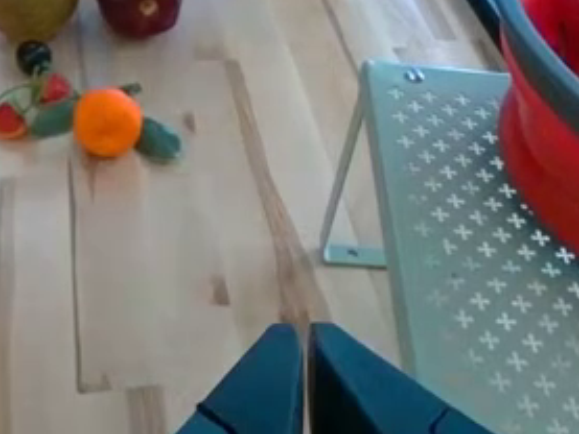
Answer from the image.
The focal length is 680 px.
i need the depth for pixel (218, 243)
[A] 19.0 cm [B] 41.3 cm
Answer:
B
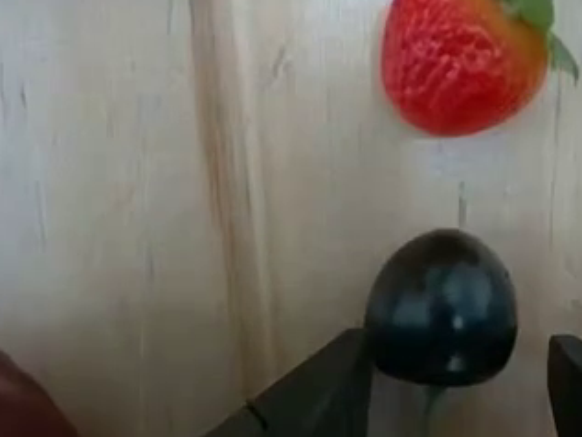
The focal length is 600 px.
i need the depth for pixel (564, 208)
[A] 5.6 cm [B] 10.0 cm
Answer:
B
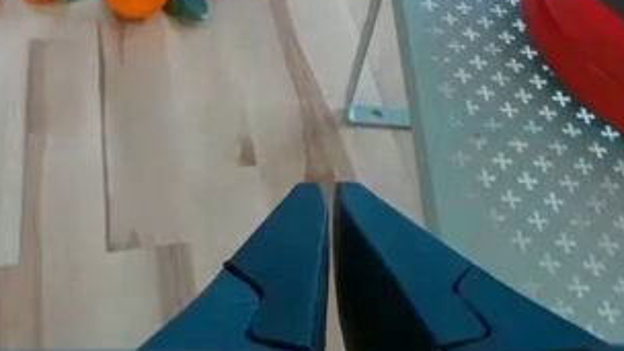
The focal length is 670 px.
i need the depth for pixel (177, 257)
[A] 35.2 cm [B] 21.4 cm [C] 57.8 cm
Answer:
A
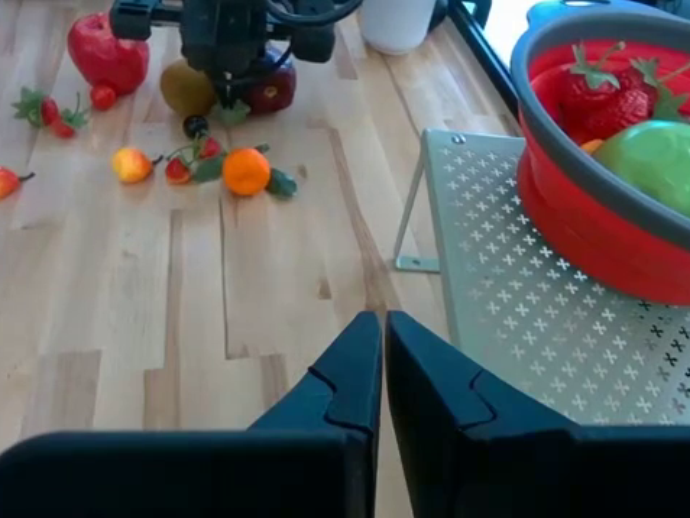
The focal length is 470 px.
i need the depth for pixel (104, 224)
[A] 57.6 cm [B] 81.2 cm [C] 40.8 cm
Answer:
C
